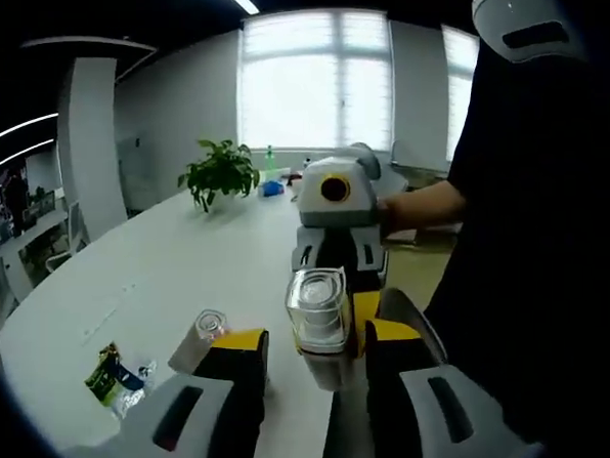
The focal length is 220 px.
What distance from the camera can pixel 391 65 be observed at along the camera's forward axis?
1731mm

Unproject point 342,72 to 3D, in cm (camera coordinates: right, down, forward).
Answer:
(40.4, -168.0, 186.7)

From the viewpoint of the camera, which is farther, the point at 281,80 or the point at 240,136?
the point at 240,136

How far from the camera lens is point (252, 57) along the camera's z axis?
1.895 meters

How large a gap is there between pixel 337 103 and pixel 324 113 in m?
0.172

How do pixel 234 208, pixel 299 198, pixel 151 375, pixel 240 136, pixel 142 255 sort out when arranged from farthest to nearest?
1. pixel 240 136
2. pixel 234 208
3. pixel 142 255
4. pixel 151 375
5. pixel 299 198

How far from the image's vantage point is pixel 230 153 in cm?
95.5

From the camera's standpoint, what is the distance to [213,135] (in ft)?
7.546

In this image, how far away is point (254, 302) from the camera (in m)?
0.483

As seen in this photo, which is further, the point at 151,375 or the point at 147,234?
the point at 147,234

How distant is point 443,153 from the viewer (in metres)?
1.987

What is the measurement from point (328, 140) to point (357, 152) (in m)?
2.203

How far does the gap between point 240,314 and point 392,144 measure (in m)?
2.221

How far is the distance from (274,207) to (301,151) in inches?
55.93

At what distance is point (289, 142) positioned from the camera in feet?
7.507

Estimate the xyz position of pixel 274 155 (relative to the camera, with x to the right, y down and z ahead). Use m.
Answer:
(-0.338, -0.824, 2.319)

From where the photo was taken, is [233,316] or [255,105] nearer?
[233,316]

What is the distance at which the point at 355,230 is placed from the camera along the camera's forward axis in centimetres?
21.1

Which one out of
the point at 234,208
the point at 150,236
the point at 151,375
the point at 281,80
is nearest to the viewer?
the point at 151,375

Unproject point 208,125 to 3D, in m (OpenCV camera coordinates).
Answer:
(-1.185, -1.259, 2.251)

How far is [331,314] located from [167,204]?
140.8 centimetres

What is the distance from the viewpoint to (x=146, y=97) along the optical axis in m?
2.112

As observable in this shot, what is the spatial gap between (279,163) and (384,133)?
121.1 cm
